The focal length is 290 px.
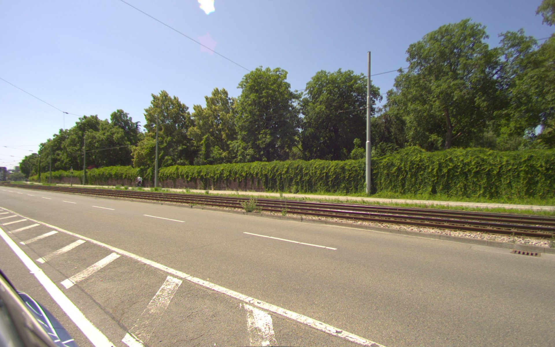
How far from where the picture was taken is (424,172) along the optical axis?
1889cm

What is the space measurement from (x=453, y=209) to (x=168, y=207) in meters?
14.5

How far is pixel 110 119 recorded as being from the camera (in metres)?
70.5

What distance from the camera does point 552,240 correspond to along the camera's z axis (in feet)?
23.9

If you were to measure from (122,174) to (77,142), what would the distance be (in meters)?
33.0

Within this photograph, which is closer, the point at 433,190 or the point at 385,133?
the point at 433,190

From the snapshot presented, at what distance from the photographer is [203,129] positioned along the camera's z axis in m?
43.8

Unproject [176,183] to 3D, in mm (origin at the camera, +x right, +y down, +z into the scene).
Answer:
(-13175, 1439, 39109)

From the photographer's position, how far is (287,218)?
1081cm

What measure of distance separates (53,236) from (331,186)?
62.2ft

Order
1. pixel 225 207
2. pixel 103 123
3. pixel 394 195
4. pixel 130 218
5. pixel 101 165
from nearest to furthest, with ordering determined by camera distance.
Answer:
1. pixel 130 218
2. pixel 225 207
3. pixel 394 195
4. pixel 101 165
5. pixel 103 123

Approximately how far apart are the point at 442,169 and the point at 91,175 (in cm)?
6303

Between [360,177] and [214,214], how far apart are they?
13053 mm

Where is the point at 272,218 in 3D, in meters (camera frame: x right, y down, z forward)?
(-0.03, 1.74, 11.25)

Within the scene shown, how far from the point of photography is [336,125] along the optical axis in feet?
101

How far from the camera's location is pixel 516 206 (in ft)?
47.8

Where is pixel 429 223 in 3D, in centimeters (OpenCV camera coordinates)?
(559, 176, 1031)

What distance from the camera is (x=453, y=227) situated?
8.76m

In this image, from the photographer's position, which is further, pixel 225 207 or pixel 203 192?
pixel 203 192

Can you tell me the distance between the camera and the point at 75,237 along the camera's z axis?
726cm

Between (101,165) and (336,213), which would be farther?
(101,165)

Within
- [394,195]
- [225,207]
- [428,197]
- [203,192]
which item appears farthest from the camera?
[203,192]

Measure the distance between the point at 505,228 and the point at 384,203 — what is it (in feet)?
23.0
